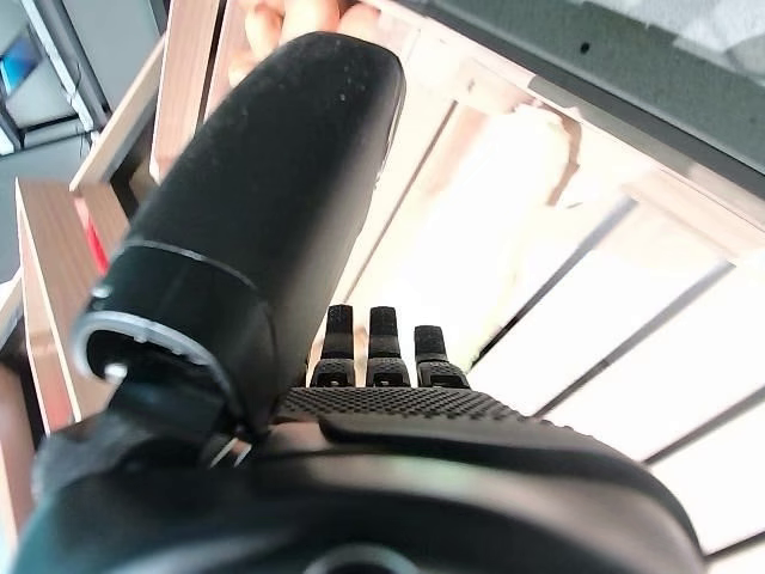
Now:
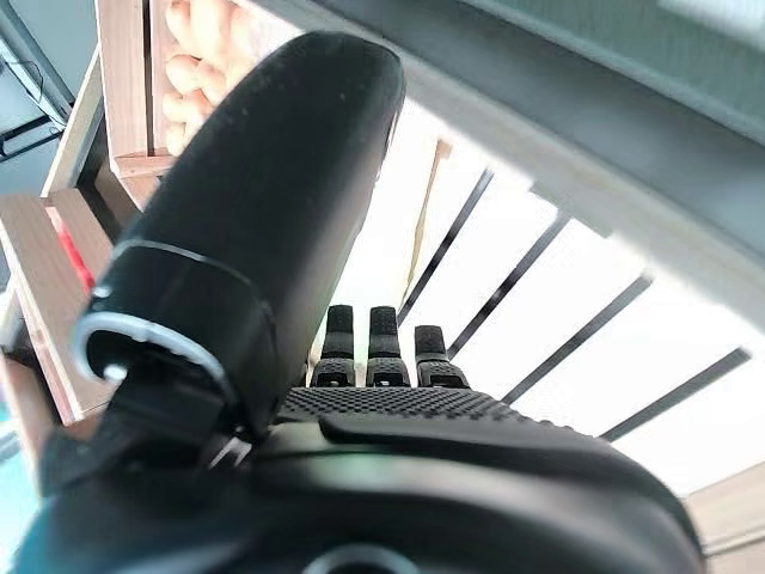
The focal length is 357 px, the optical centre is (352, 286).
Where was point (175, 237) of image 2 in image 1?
on the gripper
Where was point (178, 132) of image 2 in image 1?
hidden
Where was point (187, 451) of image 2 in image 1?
on the gripper
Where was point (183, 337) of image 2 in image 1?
on the gripper
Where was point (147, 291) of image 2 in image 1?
on the gripper
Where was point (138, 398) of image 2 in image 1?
on the gripper
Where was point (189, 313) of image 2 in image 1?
on the gripper
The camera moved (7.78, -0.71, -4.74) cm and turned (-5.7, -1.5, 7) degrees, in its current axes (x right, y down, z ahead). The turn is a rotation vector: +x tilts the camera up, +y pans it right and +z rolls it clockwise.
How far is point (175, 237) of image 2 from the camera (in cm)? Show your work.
Match in image 1: it moves with the camera, so can't triangulate
Depth by eye ≈ 5.3 cm
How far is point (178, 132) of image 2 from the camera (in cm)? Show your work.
Match in image 1: hidden, so can't triangulate
Depth by eye ≈ 60.5 cm
